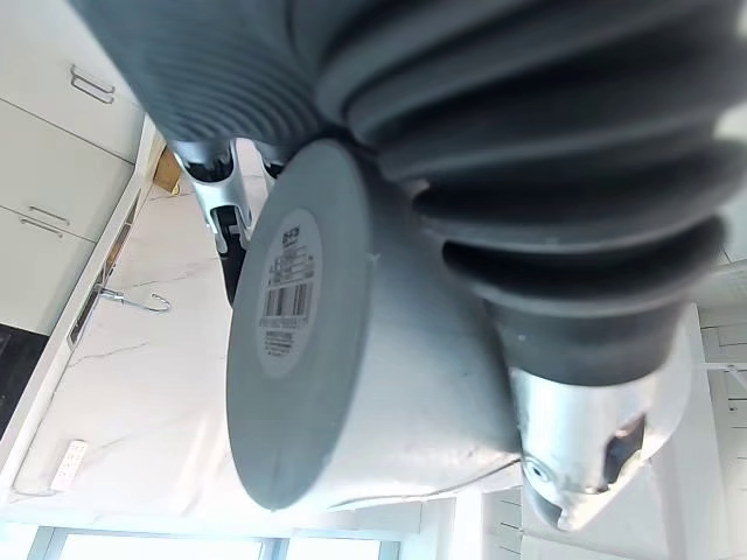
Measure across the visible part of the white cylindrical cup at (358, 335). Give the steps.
Actual span ≈ 7.5 cm
Edges: (332, 140), (380, 495)
Span in pixels = √((380 − 332)² + (495 − 140)²) = 358 px
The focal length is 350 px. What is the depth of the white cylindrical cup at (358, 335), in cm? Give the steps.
Distance from the camera = focal length × actual span ÷ span in pixels = 350 × 7.5 ÷ 358 = 7.3 cm
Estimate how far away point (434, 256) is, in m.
0.07
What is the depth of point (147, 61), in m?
0.07
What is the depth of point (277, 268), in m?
0.09
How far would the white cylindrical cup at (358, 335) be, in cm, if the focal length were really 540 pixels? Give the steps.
Distance from the camera = focal length × actual span ÷ span in pixels = 540 × 7.5 ÷ 358 = 11.3 cm
